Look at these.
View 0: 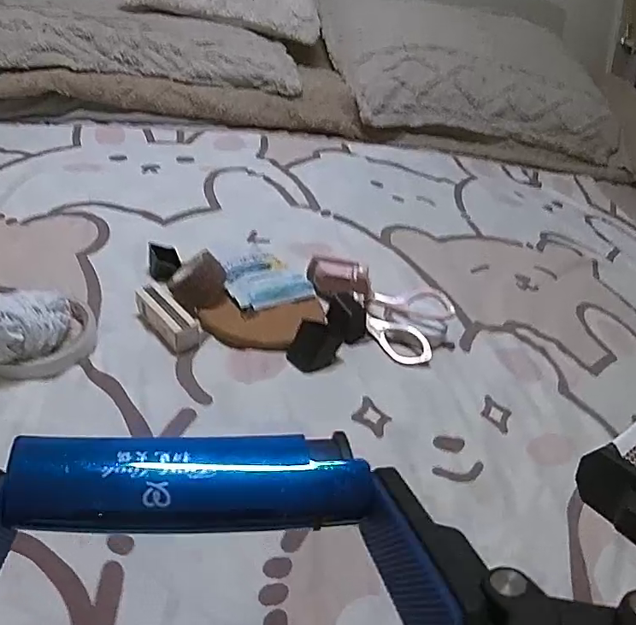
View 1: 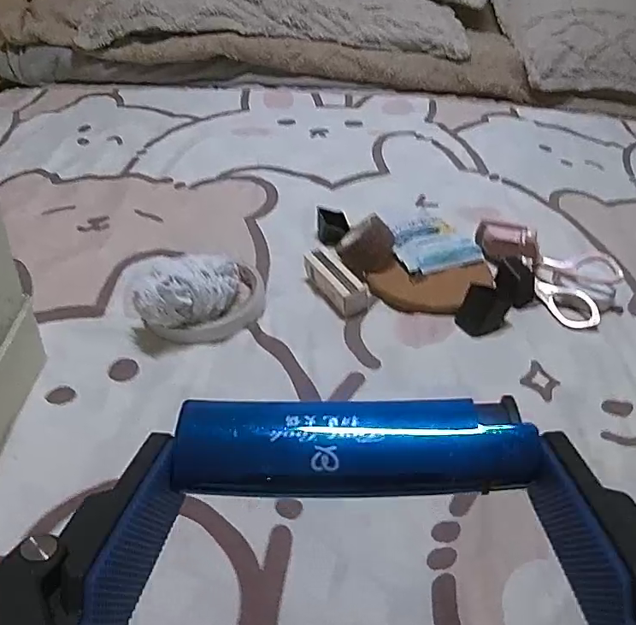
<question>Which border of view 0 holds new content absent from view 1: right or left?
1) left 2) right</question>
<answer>2) right</answer>
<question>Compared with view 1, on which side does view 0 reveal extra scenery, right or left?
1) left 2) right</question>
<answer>2) right</answer>
